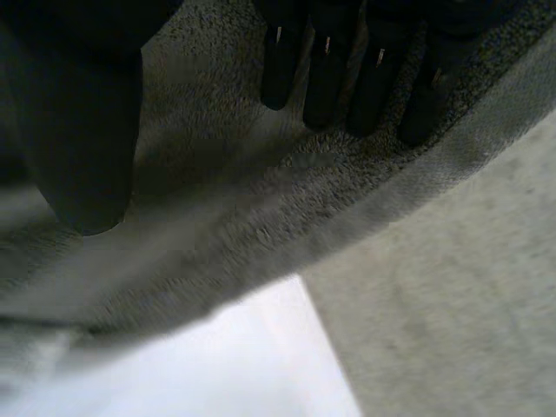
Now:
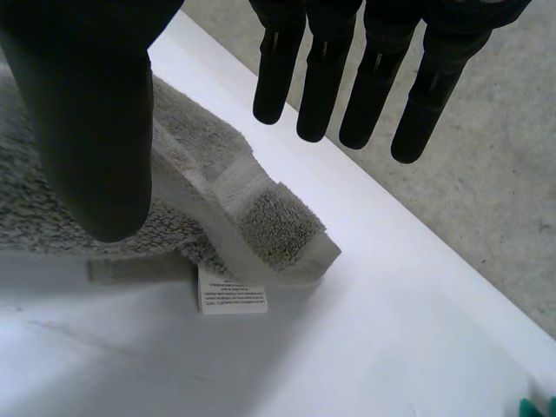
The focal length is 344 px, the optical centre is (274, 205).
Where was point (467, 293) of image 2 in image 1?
[316, 384]
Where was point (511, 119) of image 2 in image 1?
[402, 263]
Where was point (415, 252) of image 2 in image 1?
[291, 343]
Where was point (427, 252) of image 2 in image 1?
[302, 342]
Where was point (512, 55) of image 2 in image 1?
[421, 218]
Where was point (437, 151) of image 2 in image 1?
[345, 259]
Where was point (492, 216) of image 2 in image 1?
[362, 324]
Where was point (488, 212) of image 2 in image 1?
[361, 320]
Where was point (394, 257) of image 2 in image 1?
[270, 352]
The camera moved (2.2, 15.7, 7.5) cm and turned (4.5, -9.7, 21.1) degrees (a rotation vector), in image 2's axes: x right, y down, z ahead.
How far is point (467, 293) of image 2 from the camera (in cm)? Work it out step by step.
In image 1: (316, 384)
Lens distortion: small
With the camera's turn undone = (316, 384) rotated by (-4.5, 9.7, -21.1) degrees = (453, 389)
Parallax in y = 389 - 293 = 96 px
Pixels from centre = 389 - 205 = 184 px
Depth = (focal length * move down - pixels from centre * move ahead) / parallax = (344 * 15.7 - 184 * 7.5) / 96 = (5400.8 - 1380) / 96 = 4020.8 / 96 = 41.9 cm
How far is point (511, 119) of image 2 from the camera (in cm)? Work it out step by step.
In image 1: (402, 263)
Lens distortion: small
With the camera's turn undone = (402, 263) rotated by (-4.5, 9.7, -21.1) degrees = (494, 230)
Parallax in y = 230 - 119 = 111 px
Pixels from centre = 230 - 205 = 25 px
Depth = (focal length * move down - pixels from centre * move ahead) / parallax = (344 * 15.7 - 25 * 7.5) / 111 = (5400.8 - 187.5) / 111 = 5213.3 / 111 = 47.0 cm
